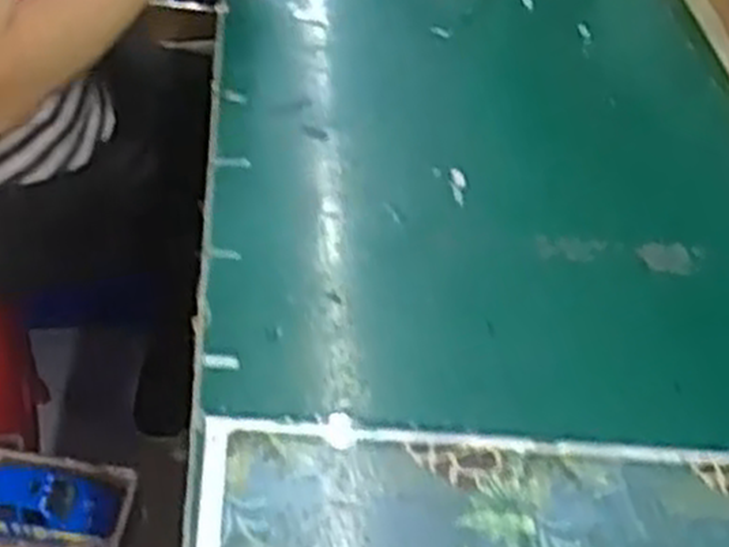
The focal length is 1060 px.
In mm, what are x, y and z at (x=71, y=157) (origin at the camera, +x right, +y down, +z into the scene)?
(-237, -94, 845)

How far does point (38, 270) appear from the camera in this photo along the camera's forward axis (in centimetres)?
106.8

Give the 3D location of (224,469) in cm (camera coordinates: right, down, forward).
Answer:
(-6.7, 9.2, 50.5)

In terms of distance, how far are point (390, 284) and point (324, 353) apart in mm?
71

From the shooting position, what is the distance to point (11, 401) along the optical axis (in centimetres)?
95.6

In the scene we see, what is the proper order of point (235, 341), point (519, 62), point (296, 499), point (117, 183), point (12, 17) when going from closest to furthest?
point (296, 499) < point (235, 341) < point (12, 17) < point (519, 62) < point (117, 183)

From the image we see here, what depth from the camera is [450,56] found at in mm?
814

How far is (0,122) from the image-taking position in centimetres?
72.8

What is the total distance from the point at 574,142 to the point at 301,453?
1.082 ft

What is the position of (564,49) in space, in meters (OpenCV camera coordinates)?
(0.156, -0.175, 0.836)

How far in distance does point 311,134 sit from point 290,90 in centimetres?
4.9

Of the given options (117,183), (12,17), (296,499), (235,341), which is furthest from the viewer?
(117,183)

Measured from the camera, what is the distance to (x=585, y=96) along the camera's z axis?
2.591ft

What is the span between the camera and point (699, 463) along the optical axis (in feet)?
1.81

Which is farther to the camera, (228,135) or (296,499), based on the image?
(228,135)

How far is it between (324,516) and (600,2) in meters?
0.57

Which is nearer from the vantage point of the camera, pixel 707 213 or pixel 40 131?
pixel 707 213

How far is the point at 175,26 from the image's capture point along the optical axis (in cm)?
109.2

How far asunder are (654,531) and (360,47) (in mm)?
438

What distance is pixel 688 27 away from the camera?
86.4cm

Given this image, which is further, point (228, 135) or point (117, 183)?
point (117, 183)

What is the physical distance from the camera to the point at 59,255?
1051mm

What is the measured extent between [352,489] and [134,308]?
888 millimetres
